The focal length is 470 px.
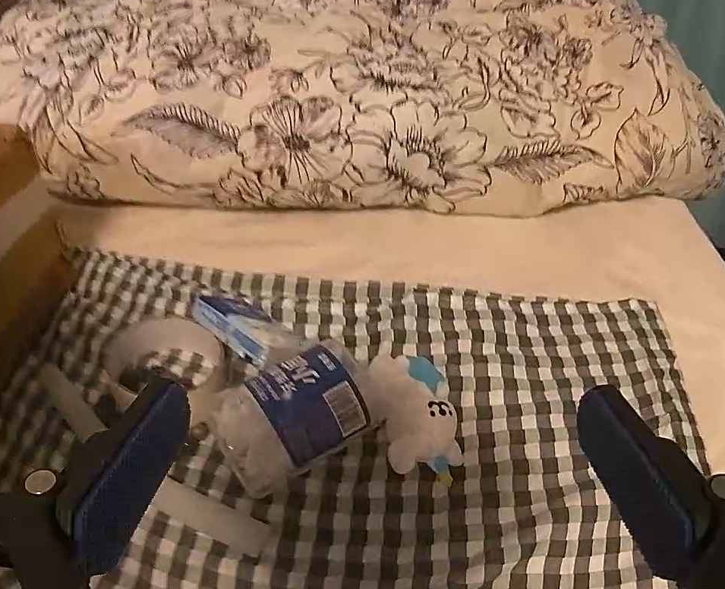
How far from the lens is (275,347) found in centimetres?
27.7

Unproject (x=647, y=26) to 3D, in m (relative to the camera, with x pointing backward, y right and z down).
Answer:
(-0.456, 0.373, -0.344)

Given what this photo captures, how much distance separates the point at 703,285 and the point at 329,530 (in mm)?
394

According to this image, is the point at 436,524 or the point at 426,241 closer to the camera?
the point at 436,524

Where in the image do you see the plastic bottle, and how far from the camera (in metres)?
(295, 418), 0.233 metres

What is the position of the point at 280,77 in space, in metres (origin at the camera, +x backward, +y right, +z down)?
(-0.402, -0.079, -0.202)

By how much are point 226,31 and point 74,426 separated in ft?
1.262

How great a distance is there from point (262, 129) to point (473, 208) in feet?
0.700

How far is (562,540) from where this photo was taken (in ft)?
0.694

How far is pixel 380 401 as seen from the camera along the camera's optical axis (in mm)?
254

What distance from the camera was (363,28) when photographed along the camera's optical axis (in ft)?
1.448

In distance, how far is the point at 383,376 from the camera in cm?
25.8

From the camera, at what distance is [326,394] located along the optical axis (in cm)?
24.1

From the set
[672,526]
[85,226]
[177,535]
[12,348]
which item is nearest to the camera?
[672,526]

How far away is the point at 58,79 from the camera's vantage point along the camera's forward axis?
1.251 ft

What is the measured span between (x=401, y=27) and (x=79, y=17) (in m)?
0.380

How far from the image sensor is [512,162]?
413 mm

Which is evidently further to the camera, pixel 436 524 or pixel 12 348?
pixel 12 348
